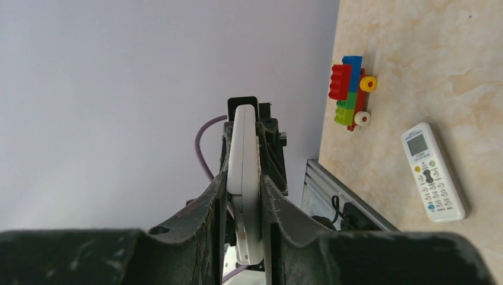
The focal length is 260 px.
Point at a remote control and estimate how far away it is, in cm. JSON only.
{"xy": [444, 208], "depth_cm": 32.2}
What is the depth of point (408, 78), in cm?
39.6
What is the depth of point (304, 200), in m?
0.768
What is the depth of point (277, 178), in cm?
23.4
